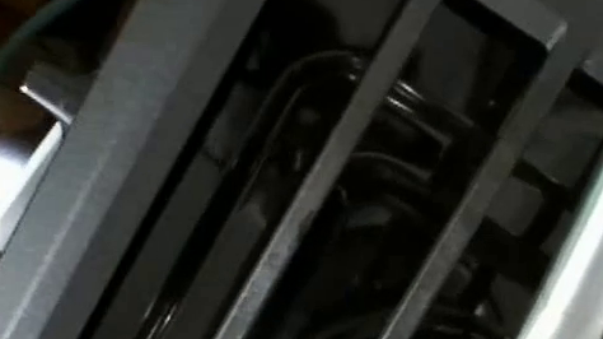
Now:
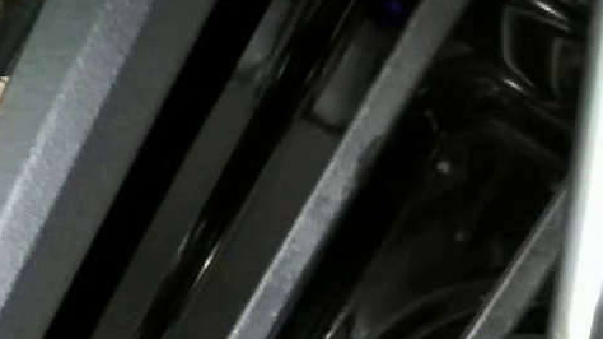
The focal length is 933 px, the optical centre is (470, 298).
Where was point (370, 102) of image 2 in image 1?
[307, 186]
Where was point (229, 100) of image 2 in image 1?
[196, 187]
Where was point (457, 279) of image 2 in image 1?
[361, 312]
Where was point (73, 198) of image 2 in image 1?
[91, 260]
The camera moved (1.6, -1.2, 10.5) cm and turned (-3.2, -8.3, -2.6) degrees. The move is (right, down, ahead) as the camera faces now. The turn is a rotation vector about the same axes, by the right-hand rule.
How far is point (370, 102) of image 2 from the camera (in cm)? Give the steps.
Same point in image 1: (307, 186)
Lens distortion: small
With the camera's turn undone = (307, 186) rotated by (3.2, 8.3, 2.6) degrees = (449, 130)
Parallax in x = 449 − 370 = 79 px
Pixels from centre = 449 − 470 = -21 px
Depth = (focal length × move right − pixels from centre × move ahead) ÷ parallax = (933 × 1.6 − (-21) × 10.5) ÷ 79 = (1492.8 − (-220.5)) ÷ 79 = 1713.3 ÷ 79 = 21.7 cm
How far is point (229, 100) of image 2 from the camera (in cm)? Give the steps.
Same point in image 1: (196, 187)
Lens distortion: small
With the camera's turn undone = (196, 187) rotated by (3.2, 8.3, 2.6) degrees = (342, 129)
Parallax in x = 342 − 229 = 113 px
Pixels from centre = 342 − 470 = -128 px
Depth = (focal length × move right − pixels from centre × move ahead) ÷ parallax = (933 × 1.6 − (-128) × 10.5) ÷ 113 = (1492.8 − (-1344)) ÷ 113 = 2836.8 ÷ 113 = 25.1 cm
